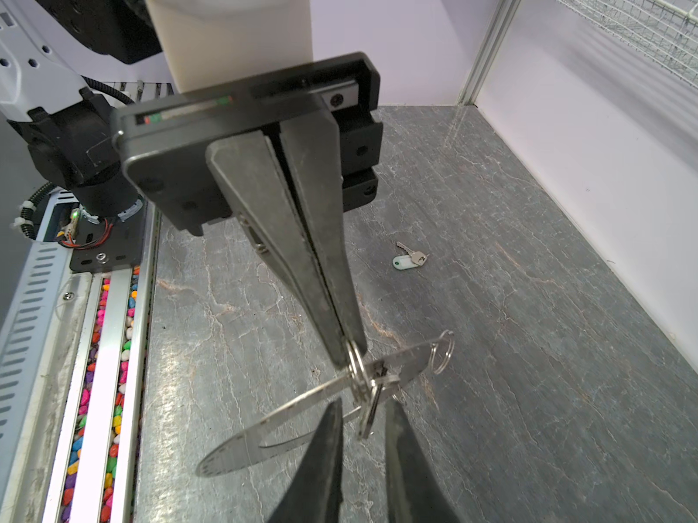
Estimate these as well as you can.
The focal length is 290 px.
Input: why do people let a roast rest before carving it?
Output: resting helps the meat hold on to its juices when it's cut.
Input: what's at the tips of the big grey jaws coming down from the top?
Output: shiny metal rings
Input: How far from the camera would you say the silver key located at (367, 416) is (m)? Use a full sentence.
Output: The depth of the silver key located at (367, 416) is 0.098 metres.
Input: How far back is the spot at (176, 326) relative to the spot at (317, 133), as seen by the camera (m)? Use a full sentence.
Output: Taking the spot at (317, 133) as the reference, the spot at (176, 326) is farther away by 0.250 metres.
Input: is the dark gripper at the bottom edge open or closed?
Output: partly open
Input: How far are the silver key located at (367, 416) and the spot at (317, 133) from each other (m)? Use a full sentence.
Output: Measured in 3D, the distance from the silver key located at (367, 416) to the spot at (317, 133) is 0.092 metres.
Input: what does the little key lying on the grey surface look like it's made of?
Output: it looks like it's made of silvery metal.
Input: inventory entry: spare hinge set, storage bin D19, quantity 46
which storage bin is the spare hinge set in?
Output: the spare hinge set is in storage bin D19.
